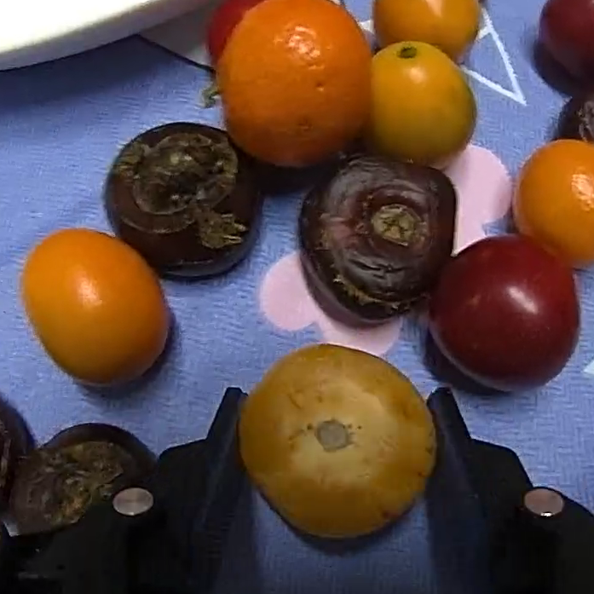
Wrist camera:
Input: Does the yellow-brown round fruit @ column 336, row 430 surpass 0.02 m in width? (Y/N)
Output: Y
